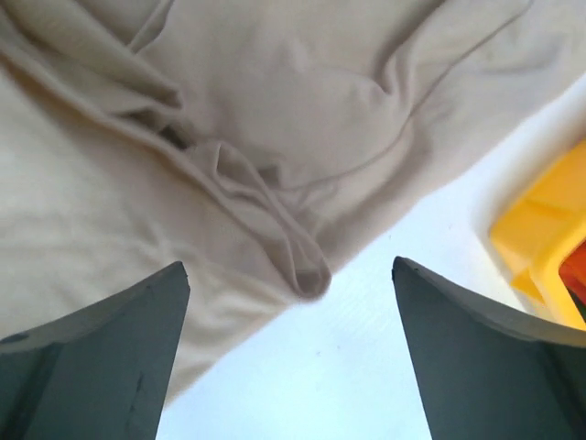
From where the camera is, is the spot at (211, 138) the more distant one compared to the spot at (16, 337)? Yes or no?
Yes
What is the depth value of the spot at (376, 109) (centimetres)?
21.1 centimetres
The spot at (374, 303) is less than 50 centimetres from camera, true? Yes or no?
Yes
I want the one farther from the camera, the spot at (327, 72) or the spot at (156, 55).
The spot at (327, 72)
Work out how far the spot at (535, 410) is from the camera's viewpoint. Give it in centimetres.
6.5 centimetres
